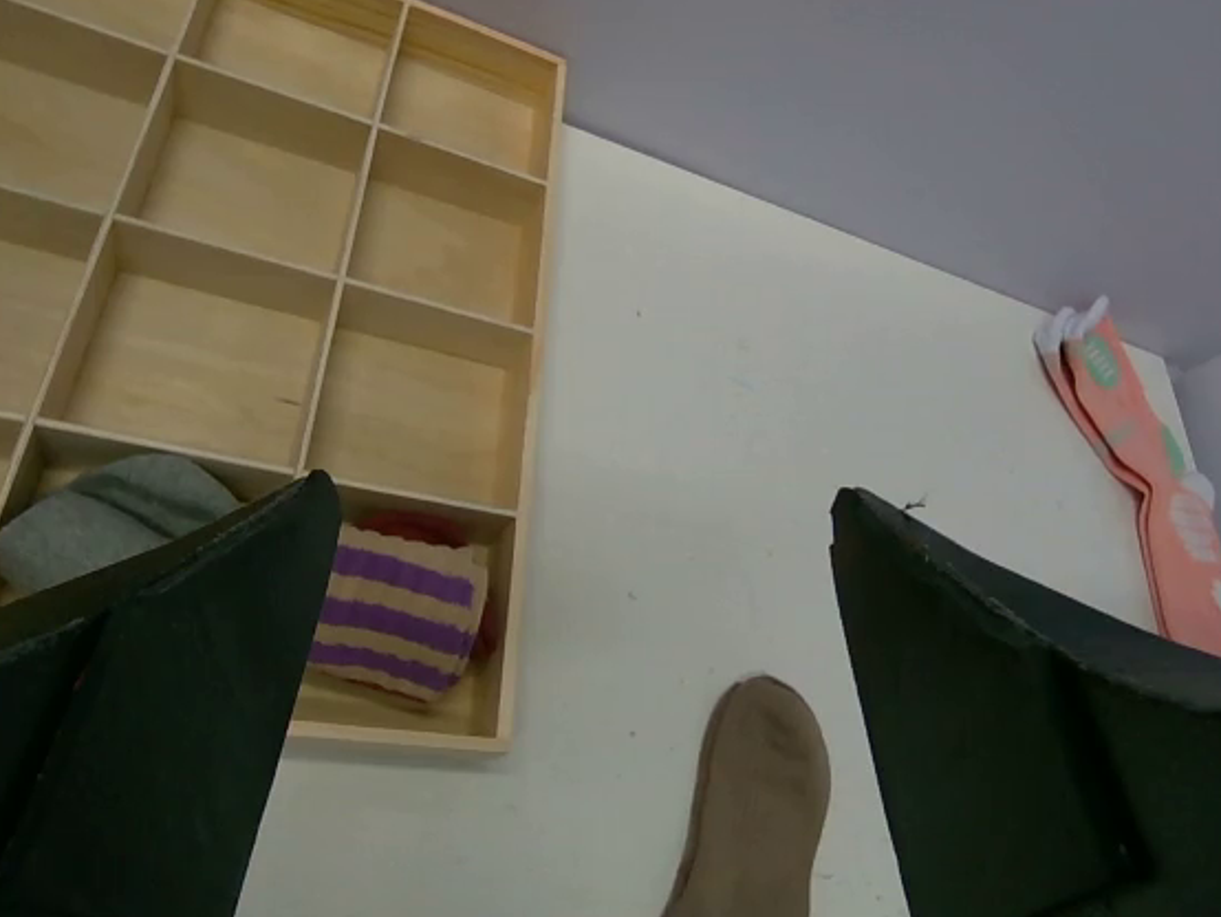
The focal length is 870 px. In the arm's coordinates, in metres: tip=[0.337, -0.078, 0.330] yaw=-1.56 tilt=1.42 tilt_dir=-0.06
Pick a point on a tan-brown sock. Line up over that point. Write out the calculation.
Tan-brown sock: at (763, 768)
Going straight down, the gripper lands at: (293, 737)
Error right in the picture ~ 0.255 m
Error up in the picture ~ 0.003 m
Picture right, in the arm's axes = (cos(yaw), sin(yaw)) = (cos(-1.56), sin(-1.56)) = (0.011, -1.000)
Picture up, in the arm's axes = (-sin(yaw), cos(yaw)) = (1.000, 0.011)
Move = error right * picture right + error up * picture up = 0.255 * (0.011, -1.000) + 0.003 * (1.000, 0.011) = (0.006, -0.255) m
Goal = tip + move = (0.337, -0.078) + (0.006, -0.255) = (0.343, -0.333) m
Distance to move = sqrt(0.006**2 + (-0.255)**2) = 0.255 m
Lined up to begin with (within 0.02 m)? 0.255 >= 0.02, so no
